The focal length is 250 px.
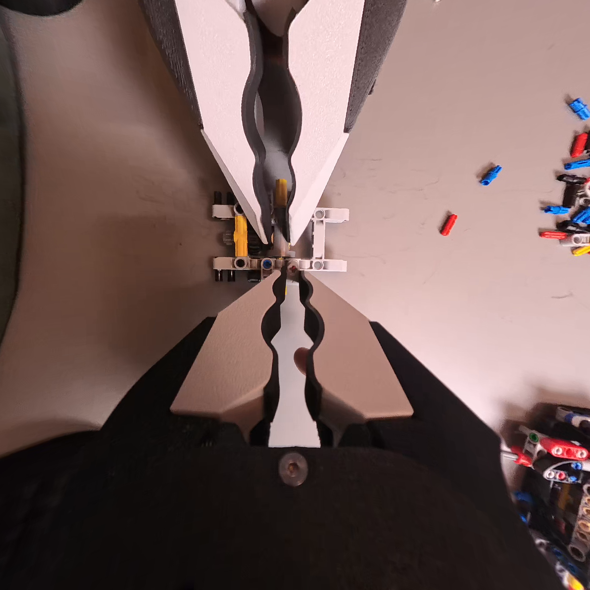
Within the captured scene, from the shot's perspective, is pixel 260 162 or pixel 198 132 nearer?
pixel 260 162

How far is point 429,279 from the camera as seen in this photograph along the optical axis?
178 millimetres

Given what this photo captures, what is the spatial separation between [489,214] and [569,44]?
0.13 metres

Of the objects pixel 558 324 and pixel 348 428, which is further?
pixel 558 324

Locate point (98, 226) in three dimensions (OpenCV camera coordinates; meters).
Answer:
(-0.136, -0.047, 0.172)

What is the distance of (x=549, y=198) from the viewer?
178 mm

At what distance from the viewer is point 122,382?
0.576ft

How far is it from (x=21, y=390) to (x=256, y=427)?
0.548ft

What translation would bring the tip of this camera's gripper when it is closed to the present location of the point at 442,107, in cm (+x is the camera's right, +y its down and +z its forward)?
(10.4, -11.7, 2.1)

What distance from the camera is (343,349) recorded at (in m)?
0.08

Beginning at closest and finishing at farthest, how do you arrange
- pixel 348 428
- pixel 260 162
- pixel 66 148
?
pixel 348 428 < pixel 260 162 < pixel 66 148

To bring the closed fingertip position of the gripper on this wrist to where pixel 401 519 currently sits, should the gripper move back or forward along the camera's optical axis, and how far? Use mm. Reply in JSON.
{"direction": "back", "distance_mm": 110}

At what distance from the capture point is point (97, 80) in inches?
6.63

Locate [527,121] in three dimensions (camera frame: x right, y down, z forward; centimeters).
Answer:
(16.5, -12.3, 17.5)

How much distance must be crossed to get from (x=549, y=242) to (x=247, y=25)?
8.99 inches

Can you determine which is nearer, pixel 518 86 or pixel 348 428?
pixel 348 428

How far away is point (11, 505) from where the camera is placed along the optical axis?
15.6 cm

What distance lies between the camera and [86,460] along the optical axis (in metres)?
0.16

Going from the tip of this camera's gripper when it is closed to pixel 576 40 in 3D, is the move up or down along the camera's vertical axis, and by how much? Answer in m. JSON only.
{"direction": "up", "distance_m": 0.165}

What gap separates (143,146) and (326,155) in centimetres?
13.9

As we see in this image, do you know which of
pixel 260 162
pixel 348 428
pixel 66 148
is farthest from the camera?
pixel 66 148

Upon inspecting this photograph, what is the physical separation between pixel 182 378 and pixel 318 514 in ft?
0.16

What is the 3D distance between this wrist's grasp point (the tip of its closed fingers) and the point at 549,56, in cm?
23.7

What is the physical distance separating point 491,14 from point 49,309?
1.215 feet

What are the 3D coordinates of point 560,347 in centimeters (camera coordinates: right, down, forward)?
(19.5, 3.9, 18.2)

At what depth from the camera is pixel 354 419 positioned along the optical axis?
65 mm

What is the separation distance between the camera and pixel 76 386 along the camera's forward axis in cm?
17.5
